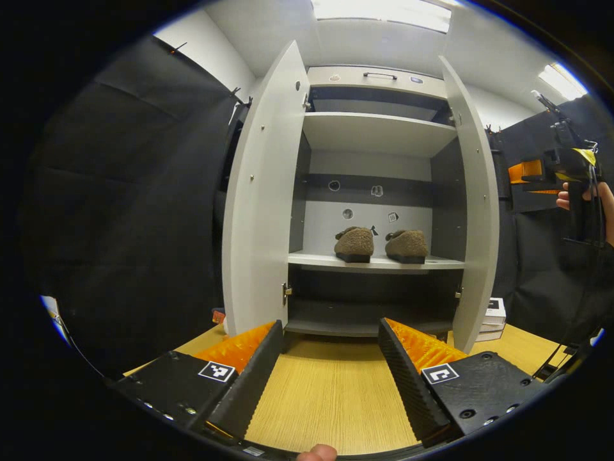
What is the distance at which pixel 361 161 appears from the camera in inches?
27.38

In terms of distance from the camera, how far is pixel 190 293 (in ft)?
2.534

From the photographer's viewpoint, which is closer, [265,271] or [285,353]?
[265,271]

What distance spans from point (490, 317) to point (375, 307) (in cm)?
43.9

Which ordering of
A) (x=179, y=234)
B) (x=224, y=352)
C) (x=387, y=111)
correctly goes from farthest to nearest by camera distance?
(x=179, y=234) → (x=387, y=111) → (x=224, y=352)

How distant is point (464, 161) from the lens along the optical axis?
0.372m

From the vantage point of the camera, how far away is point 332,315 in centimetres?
47.3

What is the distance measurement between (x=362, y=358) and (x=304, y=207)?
565 mm

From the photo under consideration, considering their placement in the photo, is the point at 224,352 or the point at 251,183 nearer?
the point at 224,352

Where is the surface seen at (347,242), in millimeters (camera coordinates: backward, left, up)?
(-416, -84, -28)

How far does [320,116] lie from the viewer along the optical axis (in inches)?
18.88

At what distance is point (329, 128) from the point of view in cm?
54.4

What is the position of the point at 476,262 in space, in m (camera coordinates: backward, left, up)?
(-0.302, -0.335, -0.075)

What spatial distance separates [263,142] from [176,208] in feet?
2.161

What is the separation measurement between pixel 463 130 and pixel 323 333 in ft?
2.119

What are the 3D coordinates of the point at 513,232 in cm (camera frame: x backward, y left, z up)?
(-74.8, -120.9, -1.0)

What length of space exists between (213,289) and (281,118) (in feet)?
2.981

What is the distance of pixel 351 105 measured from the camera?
591mm

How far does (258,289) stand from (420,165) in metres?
0.730

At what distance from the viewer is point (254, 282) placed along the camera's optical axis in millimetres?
279

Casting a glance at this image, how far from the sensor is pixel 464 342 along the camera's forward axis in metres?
0.261

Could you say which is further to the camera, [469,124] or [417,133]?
[417,133]

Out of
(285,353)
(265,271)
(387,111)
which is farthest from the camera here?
(387,111)
